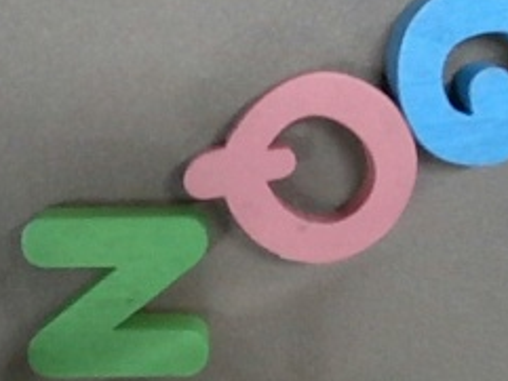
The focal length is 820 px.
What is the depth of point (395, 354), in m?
0.155
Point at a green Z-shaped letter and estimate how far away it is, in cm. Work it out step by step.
Location: (98, 337)
Opposite edges: (115, 207), (115, 375)
Size in pixels = 375 − 207 = 168 px
Physical size ≈ 3.1 cm
Depth = focal length × physical size / size in pixels = 820 × 3.1 / 168 = 15.1 cm
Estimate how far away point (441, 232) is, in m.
0.150
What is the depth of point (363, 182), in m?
0.146
